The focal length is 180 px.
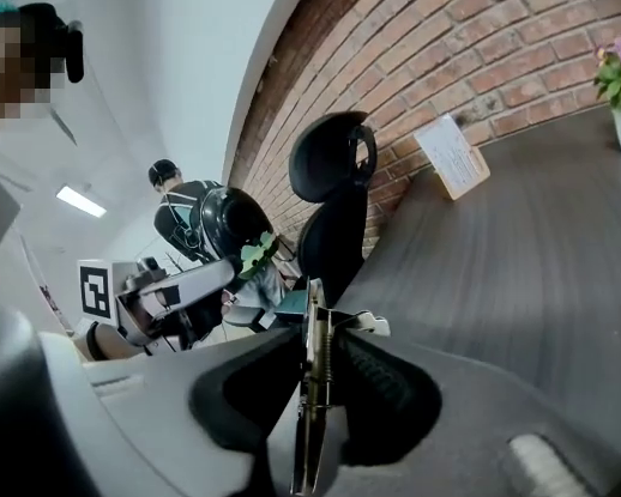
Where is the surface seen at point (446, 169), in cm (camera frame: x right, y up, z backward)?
(25.2, 14.5, -26.9)

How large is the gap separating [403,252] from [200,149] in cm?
155.9

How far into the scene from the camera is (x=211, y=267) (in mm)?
172

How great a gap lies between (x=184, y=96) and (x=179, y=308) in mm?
1370

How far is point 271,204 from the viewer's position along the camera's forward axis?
4.544 ft

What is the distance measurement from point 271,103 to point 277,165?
0.36 m

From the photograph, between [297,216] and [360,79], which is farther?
[297,216]

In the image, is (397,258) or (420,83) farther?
(420,83)

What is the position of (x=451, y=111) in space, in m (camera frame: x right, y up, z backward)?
(0.368, 0.357, -0.327)

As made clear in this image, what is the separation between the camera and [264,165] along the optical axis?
1075 mm

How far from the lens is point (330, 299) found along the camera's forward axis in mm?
364

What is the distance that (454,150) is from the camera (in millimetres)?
256

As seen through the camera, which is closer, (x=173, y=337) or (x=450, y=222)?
(x=173, y=337)

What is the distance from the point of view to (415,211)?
0.35 m

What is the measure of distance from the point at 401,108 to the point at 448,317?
55.8cm

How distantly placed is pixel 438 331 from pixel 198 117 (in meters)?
1.43

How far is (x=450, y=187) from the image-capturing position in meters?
0.27

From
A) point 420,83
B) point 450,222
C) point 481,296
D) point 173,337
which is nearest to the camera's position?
point 481,296

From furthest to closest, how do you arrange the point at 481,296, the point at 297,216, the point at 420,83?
the point at 297,216 > the point at 420,83 > the point at 481,296

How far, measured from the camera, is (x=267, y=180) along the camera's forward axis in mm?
1170

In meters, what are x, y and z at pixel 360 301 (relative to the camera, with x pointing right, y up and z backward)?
(0.077, -0.082, -0.271)

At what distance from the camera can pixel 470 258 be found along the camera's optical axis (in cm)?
17.9

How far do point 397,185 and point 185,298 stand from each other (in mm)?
694
